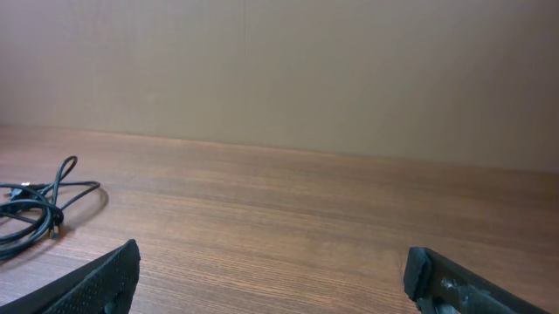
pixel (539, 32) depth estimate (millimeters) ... 472
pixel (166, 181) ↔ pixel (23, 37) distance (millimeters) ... 539
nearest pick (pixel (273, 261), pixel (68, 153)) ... pixel (273, 261)
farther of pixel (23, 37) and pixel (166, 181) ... pixel (23, 37)
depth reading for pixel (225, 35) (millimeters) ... 572
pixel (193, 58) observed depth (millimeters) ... 605
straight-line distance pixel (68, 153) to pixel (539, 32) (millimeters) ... 924
